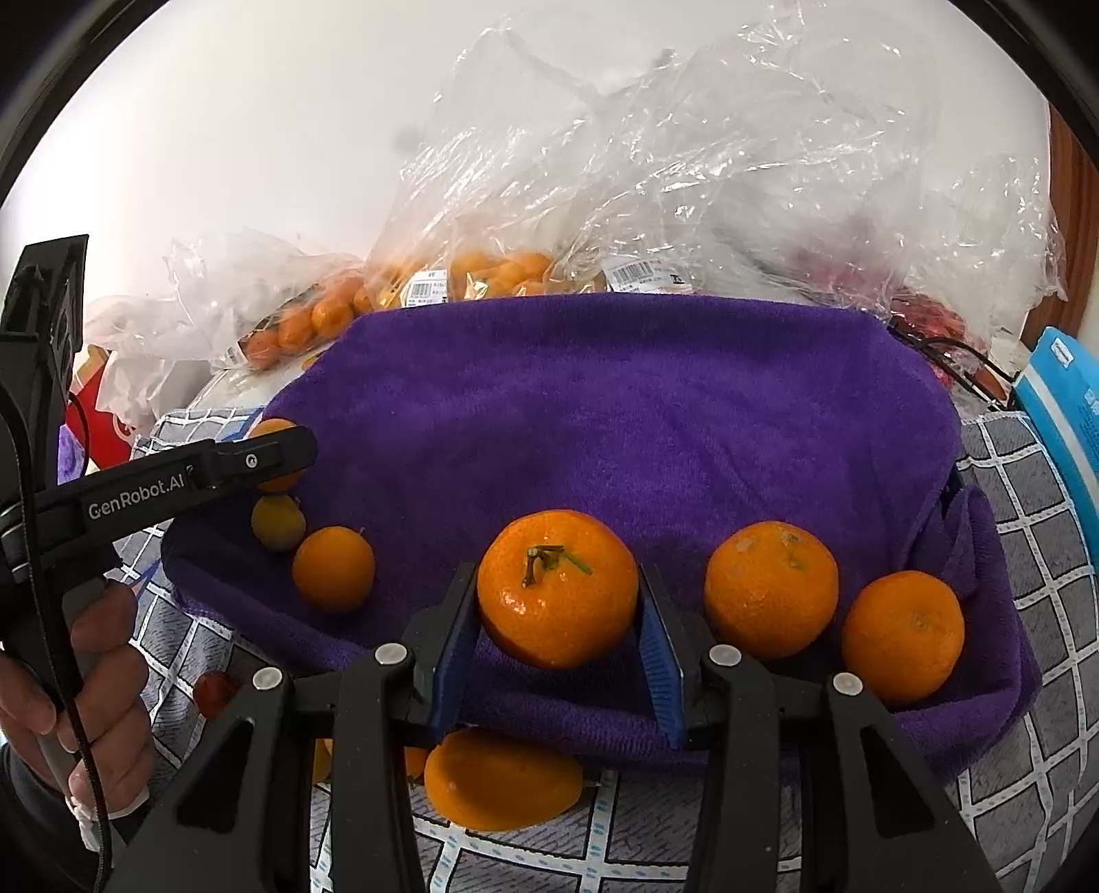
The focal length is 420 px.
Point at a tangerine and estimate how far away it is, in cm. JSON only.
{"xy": [558, 590], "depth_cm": 9.6}
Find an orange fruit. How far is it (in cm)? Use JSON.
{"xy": [501, 780], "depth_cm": 8.1}
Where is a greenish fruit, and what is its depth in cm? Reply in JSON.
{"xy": [277, 521], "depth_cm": 15.9}
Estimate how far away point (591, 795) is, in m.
0.095
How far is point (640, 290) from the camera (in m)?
0.236
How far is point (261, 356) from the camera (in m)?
0.312
